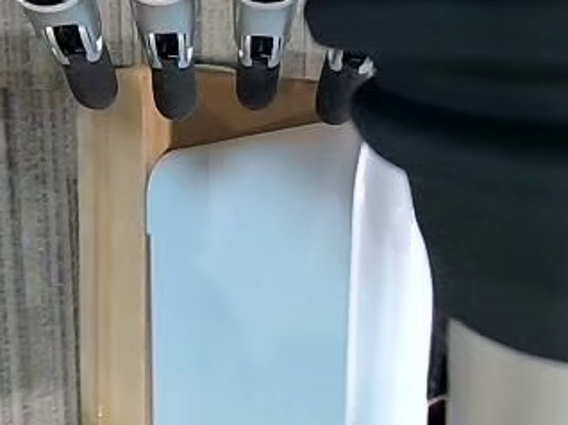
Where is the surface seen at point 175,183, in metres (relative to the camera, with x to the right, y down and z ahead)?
(-0.081, -0.022, 0.414)

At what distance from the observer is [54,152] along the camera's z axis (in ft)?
1.91

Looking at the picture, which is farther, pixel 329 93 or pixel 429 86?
pixel 329 93

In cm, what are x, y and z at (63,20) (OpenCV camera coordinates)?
(-5.3, -4.7, 13.1)

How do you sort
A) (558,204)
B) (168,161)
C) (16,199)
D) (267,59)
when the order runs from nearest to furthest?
(558,204), (267,59), (168,161), (16,199)

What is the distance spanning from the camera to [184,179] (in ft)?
1.32

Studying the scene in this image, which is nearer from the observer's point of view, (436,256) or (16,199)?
(436,256)

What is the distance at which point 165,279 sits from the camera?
0.43 meters

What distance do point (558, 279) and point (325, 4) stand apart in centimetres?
3.9

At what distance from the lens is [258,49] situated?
167mm

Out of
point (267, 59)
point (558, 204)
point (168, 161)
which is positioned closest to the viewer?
point (558, 204)

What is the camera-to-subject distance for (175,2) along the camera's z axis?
145mm

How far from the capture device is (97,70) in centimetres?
15.8

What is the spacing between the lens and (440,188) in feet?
0.21

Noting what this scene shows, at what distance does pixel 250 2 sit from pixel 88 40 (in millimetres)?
44

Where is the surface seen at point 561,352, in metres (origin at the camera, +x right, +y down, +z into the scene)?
(0.029, 0.015, 0.064)

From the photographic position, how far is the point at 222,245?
1.193ft

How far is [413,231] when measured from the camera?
0.765 feet

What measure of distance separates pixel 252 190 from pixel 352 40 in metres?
0.27

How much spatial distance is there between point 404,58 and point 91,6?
9.9 cm

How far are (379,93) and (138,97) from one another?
422 mm

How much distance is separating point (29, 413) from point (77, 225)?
0.709ft

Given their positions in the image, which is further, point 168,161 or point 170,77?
point 168,161
